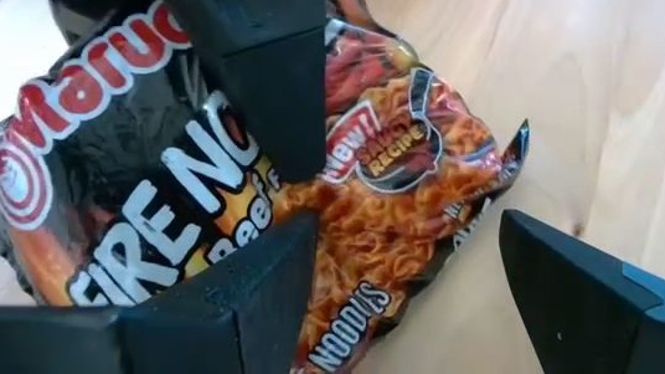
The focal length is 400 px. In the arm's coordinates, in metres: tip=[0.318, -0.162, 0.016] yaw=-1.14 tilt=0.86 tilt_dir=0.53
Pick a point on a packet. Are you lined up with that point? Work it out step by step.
Packet: pixel (340, 163)
Going straight down, the gripper lands at: (406, 224)
Error right in the picture ≈ -0.017 m
Error up in the picture ≈ 0.012 m
Picture right, in the arm's axes = (cos(yaw), sin(yaw)) = (cos(-1.14), sin(-1.14)) = (0.418, -0.909)
Picture up, in the arm's axes = (-sin(yaw), cos(yaw)) = (0.909, 0.418)
Move = error right × picture right + error up × picture up = -0.017 × (0.418, -0.909) + 0.012 × (0.909, 0.418) = (0.004, 0.020) m
Target = tip + move = (0.318, -0.162) + (0.004, 0.020) = (0.322, -0.142) m
Length of the move = √(0.004² + 0.020²) = 0.02040 m
Lined up (within 0.02 m)? 0.02040 ≥ 0.02, so no
